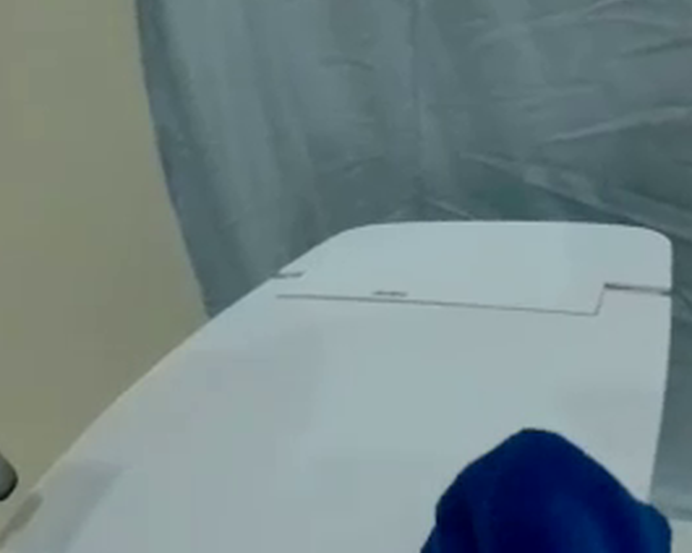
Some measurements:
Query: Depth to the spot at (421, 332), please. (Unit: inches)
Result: About 10.5 in.
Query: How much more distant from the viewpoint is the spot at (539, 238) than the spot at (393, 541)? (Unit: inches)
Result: About 9.2 in.
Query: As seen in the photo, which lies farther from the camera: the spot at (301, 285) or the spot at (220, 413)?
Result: The spot at (301, 285).
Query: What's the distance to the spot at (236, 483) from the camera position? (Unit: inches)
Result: About 7.6 in.
